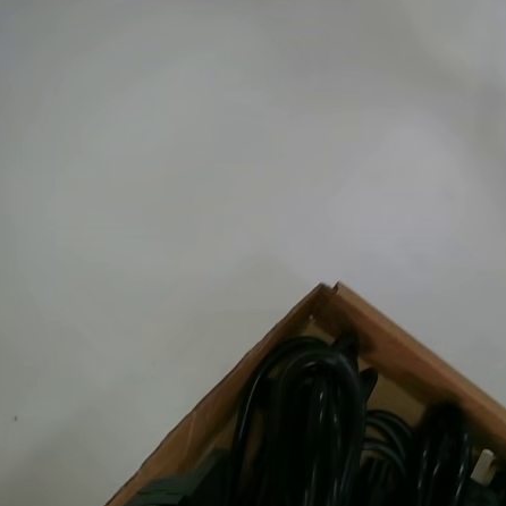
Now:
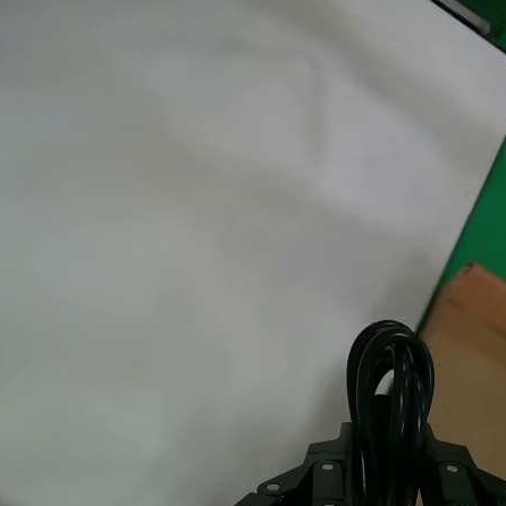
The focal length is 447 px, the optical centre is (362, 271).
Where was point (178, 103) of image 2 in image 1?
[421, 17]
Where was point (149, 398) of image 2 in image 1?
[436, 260]
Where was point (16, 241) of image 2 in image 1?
[323, 122]
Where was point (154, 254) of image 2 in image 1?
[423, 145]
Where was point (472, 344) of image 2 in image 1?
out of view
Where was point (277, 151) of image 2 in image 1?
[505, 66]
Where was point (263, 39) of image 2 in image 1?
out of view
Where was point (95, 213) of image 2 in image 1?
[375, 106]
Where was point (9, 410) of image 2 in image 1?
[342, 252]
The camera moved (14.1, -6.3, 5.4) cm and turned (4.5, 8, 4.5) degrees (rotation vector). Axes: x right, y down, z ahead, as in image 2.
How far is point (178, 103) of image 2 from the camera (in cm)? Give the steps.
In image 1: (421, 17)
Lens distortion: small
With the camera's turn undone = (421, 17) rotated by (-4.5, -8, -4.5) degrees = (339, 62)
Shift in x = 339 - 178 = 161 px
Pixels from centre = 339 - 362 = -23 px
Depth = (focal length * move right - pixels from centre * move ahead) / shift = (447 * 14.1 - (-23) * 5.4) / 161 = (6302.7 - (-124.2)) / 161 = 6426.9 / 161 = 39.9 cm
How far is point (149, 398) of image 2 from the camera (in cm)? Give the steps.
In image 1: (436, 260)
Lens distortion: small
With the camera's turn undone = (436, 260) rotated by (-4.5, -8, -4.5) degrees = (373, 292)
Shift in x = 373 - 149 = 224 px
Pixels from centre = 373 - 362 = 11 px
Depth = (focal length * move right - pixels from centre * move ahead) / shift = (447 * 14.1 - 11 * 5.4) / 224 = (6302.7 - 59.4) / 224 = 6243.3 / 224 = 27.9 cm
